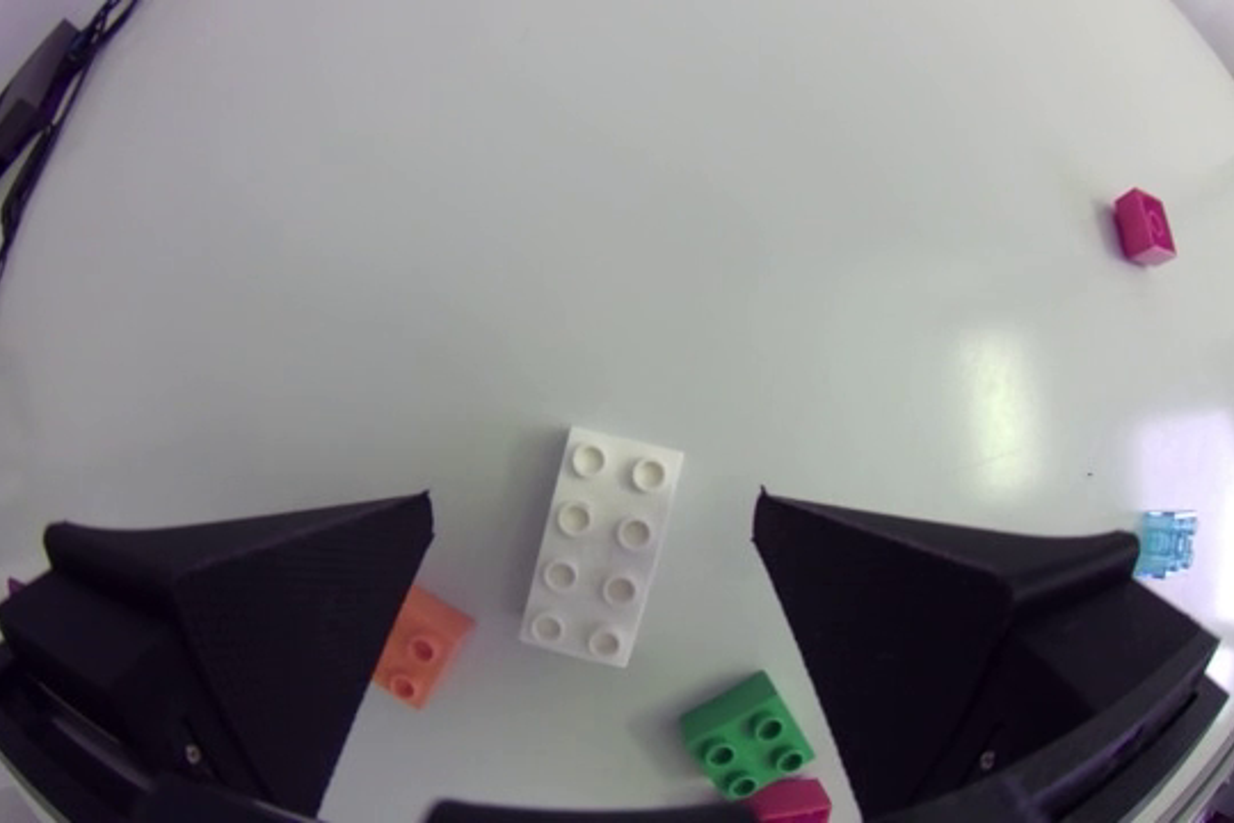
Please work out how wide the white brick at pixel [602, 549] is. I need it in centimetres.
about 3.4 centimetres
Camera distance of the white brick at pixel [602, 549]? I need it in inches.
about 5.6 inches
